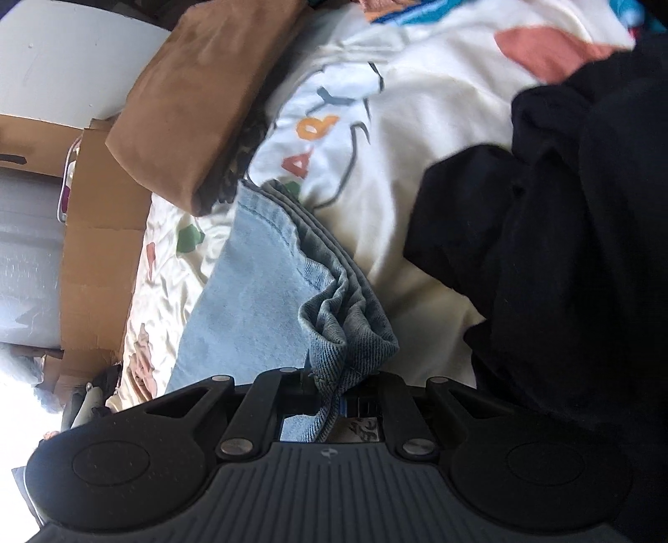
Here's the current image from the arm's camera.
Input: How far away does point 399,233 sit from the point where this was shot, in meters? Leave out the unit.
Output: 0.162
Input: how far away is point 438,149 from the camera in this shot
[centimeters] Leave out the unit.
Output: 14.8
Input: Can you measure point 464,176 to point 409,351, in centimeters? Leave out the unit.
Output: 9.5
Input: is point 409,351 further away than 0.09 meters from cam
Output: Yes
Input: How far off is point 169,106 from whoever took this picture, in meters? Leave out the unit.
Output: 0.275
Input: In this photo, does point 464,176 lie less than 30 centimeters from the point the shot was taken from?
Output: Yes
